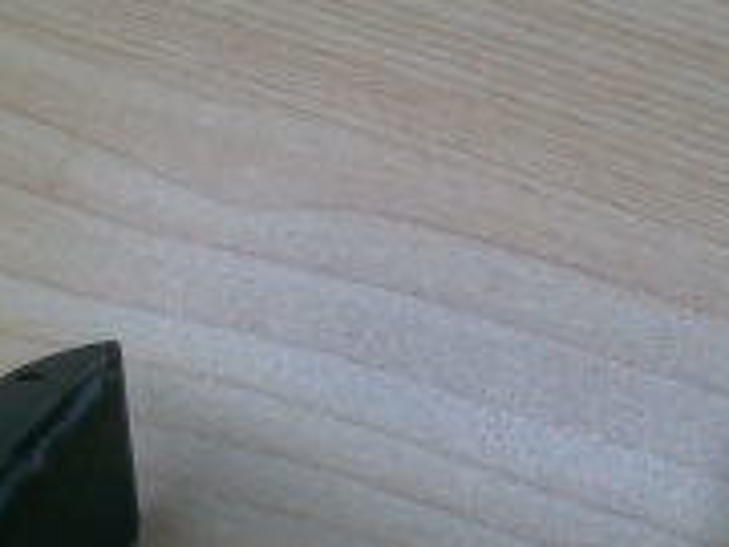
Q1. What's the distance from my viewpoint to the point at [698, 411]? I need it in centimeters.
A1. That's 10.8 centimeters.

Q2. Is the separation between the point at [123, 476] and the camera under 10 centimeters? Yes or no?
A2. Yes.

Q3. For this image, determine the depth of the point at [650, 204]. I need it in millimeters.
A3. I'd say 125 millimeters.

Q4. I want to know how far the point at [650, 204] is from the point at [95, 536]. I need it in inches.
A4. 3.4 inches or so.

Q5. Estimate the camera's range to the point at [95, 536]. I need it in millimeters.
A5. Around 78 millimeters.

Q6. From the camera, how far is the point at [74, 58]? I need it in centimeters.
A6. Roughly 14.3 centimeters from the viewpoint.

